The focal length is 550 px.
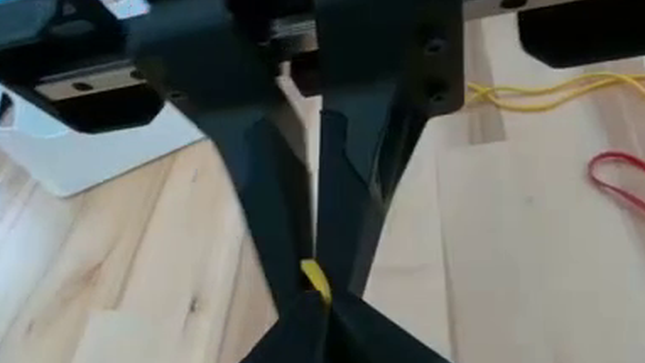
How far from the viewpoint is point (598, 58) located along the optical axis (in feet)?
0.510

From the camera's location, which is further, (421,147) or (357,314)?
(421,147)

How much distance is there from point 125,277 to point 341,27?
0.930ft

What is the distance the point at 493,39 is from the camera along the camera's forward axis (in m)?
0.433

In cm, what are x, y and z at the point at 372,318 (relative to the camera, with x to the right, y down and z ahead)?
(0.8, 2.3, 9.1)

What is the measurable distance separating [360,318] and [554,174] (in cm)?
26.4

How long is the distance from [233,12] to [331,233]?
5.8 centimetres

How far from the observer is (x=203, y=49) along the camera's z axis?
0.125 m

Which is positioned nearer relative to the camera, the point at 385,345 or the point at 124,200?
the point at 385,345

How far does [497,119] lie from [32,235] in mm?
350

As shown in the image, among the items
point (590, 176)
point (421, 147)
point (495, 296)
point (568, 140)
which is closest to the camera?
point (495, 296)

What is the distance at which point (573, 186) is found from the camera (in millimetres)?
312

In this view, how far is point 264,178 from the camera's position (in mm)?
126

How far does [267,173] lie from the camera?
0.415ft

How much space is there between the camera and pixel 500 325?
264mm

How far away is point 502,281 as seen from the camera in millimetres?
281

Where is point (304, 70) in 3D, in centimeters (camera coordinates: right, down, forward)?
(-0.5, -3.2, 16.0)
